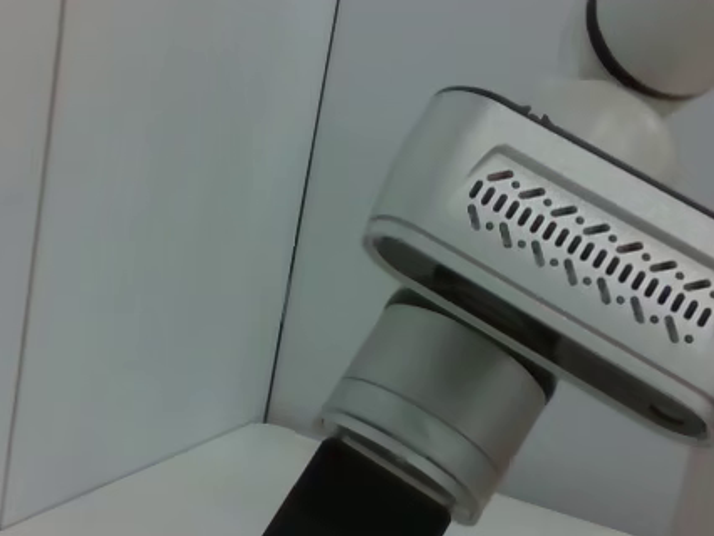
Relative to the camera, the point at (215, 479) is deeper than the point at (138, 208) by 10.8 cm.
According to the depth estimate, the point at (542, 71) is 92.3 cm from the camera.
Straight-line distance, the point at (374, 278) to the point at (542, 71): 23.7 cm.
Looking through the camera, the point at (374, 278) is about 97.3 cm away.
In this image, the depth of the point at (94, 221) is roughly 66.6 cm.
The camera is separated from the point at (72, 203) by 63.8 cm.
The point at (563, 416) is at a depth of 93.3 cm.
